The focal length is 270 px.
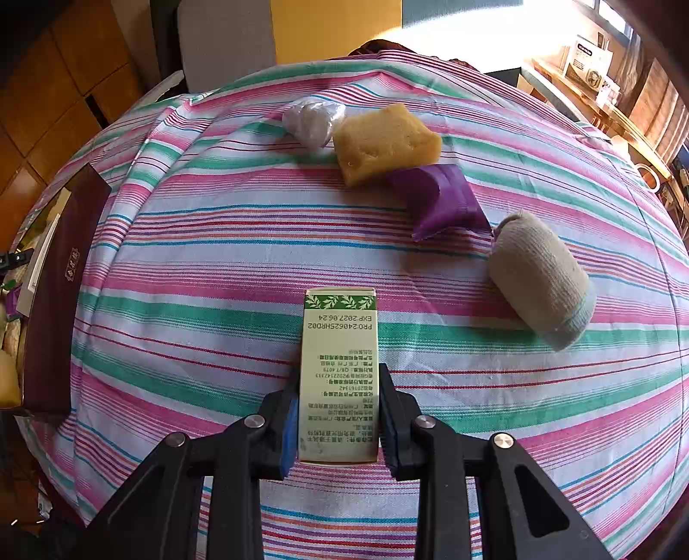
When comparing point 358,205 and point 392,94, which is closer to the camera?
point 358,205

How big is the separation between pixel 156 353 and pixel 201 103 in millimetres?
346

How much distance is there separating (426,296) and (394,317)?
0.02 meters

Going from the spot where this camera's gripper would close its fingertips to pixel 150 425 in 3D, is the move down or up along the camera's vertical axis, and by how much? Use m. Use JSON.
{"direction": "down", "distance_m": 0.037}

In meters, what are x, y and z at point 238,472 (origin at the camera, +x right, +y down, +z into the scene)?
(-0.026, 0.045, 0.055)

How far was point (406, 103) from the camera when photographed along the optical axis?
0.737ft

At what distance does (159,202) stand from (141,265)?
63mm

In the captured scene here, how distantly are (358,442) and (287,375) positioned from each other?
0.05 m

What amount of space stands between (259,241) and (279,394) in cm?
10.2

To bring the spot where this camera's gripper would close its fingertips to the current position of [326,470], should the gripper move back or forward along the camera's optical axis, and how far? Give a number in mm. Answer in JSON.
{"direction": "back", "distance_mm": 22}

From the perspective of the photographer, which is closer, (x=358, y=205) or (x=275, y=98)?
(x=358, y=205)

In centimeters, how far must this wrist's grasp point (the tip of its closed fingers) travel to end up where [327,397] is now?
3.5

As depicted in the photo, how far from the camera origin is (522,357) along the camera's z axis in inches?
4.81

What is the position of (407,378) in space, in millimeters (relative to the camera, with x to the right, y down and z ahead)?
(34, 38, 125)

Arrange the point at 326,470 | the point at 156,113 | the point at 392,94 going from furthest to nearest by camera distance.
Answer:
1. the point at 156,113
2. the point at 392,94
3. the point at 326,470

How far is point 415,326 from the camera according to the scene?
0.14m

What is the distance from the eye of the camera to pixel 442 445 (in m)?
0.07

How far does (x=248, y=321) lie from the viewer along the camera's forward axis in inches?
5.52

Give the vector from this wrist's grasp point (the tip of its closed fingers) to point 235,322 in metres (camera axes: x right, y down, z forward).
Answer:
(-0.059, -0.025, 0.011)

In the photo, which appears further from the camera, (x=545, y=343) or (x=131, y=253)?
(x=131, y=253)

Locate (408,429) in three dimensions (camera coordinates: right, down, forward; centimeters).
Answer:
(2.2, 4.1, 7.6)

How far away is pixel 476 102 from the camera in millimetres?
231

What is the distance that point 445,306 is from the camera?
13.8cm

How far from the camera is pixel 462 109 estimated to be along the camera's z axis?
0.22m

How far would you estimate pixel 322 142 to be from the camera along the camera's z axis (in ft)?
0.57

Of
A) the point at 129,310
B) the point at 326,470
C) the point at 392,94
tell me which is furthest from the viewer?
the point at 392,94

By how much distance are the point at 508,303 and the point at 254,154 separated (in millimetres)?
227
